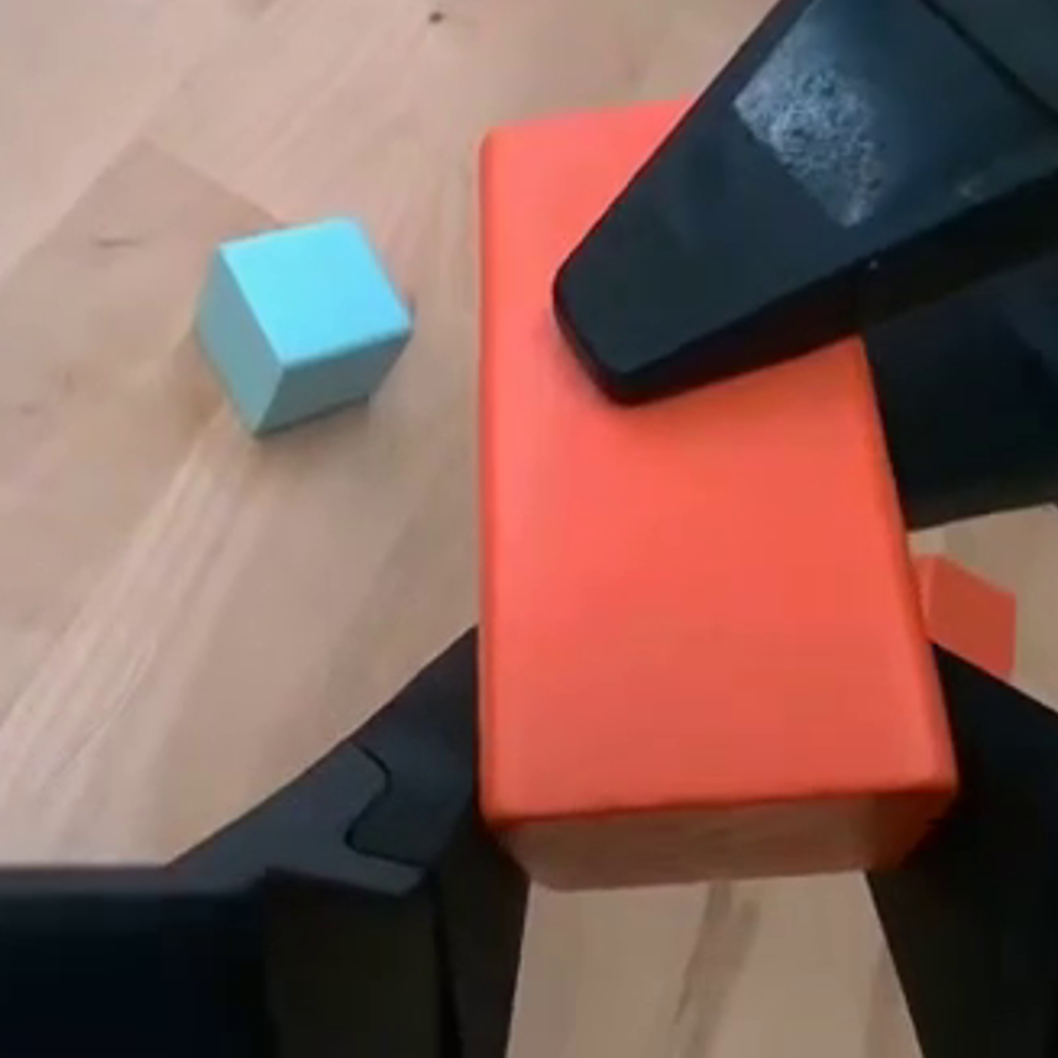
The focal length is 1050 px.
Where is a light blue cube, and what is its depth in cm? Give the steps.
Location: (302, 321)
Endpoints: (204, 354), (393, 285)
Apparent size = sqrt((393 - 204)**2 + (354 - 285)**2) = 201 px
True size ~ 4.2 cm
Depth = focal length * true size / apparent size = 1050 * 4.2 / 201 = 21.9 cm
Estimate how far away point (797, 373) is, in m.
0.08
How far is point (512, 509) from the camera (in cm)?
7.8
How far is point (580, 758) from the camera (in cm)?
6.9
